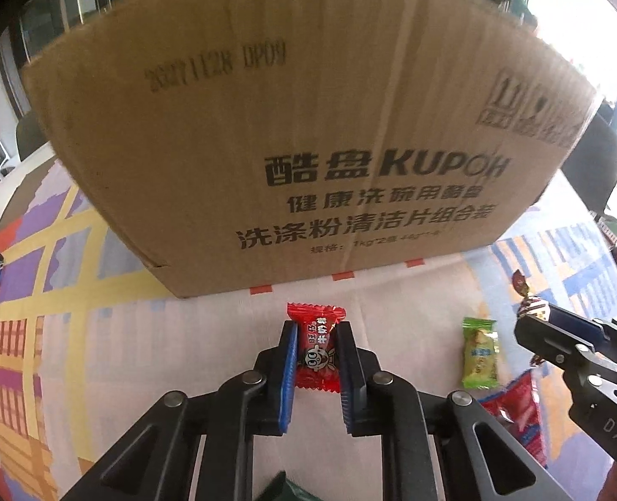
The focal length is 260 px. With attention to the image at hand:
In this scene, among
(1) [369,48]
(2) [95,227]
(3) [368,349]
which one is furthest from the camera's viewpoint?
(2) [95,227]

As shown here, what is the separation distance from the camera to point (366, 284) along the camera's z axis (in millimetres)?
154

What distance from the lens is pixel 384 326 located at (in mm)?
140

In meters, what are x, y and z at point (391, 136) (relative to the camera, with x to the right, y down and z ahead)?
(0.025, -0.035, 0.071)

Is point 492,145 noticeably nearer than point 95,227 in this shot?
Yes

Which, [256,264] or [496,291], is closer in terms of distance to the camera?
[256,264]

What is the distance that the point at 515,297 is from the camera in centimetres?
14.7

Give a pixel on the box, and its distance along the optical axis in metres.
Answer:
(311,145), 0.071 metres

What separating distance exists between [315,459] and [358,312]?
0.087m

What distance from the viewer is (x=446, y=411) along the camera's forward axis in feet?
0.197

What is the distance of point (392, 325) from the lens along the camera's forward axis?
14.0cm

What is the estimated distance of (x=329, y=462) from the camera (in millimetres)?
100

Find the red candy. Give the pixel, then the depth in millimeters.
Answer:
[318,350], 109 millimeters

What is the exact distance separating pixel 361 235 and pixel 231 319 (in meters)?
0.086

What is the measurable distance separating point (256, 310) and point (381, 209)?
3.52 inches

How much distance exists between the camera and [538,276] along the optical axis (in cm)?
15.6

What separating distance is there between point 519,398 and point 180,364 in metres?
0.203

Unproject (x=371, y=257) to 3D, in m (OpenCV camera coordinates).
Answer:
(0.035, 0.004, 0.143)

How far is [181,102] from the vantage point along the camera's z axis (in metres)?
0.050
